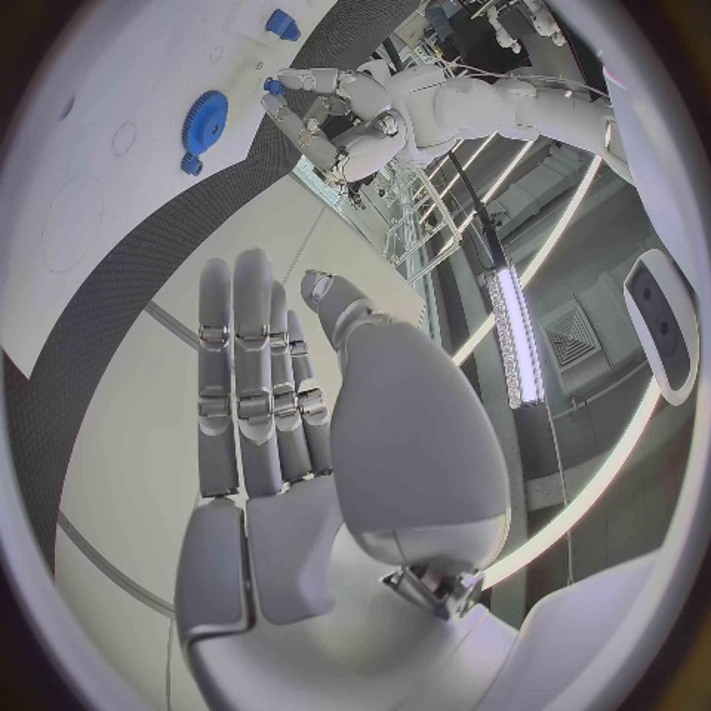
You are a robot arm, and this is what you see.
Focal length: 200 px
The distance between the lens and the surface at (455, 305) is 2.3 m.
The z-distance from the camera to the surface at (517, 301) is 0.5 m.
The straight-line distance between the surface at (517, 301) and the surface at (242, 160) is 0.8 m.
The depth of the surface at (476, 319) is 2.1 m.
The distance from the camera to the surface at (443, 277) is 2.5 m.
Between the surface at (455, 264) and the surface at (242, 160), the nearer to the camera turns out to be the surface at (242, 160).
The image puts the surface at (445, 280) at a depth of 2.5 m.
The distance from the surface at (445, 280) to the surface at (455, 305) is 0.4 m.
